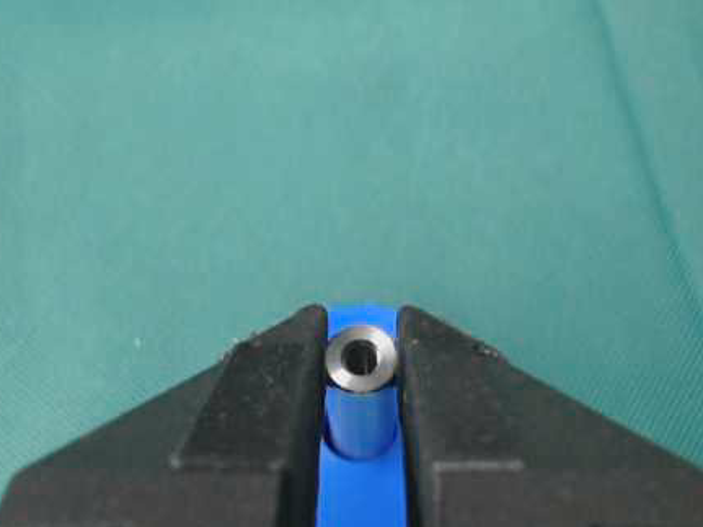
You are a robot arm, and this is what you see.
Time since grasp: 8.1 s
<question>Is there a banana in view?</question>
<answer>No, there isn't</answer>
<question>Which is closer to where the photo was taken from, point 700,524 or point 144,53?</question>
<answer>Point 700,524</answer>
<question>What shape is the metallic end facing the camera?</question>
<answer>A round ring</answer>
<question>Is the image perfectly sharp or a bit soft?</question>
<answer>A bit soft</answer>
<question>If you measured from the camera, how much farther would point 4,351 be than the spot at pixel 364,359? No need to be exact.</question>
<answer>10 centimeters</answer>
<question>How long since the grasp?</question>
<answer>8.1 s</answer>
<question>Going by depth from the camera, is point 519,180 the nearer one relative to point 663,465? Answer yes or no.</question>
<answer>No</answer>
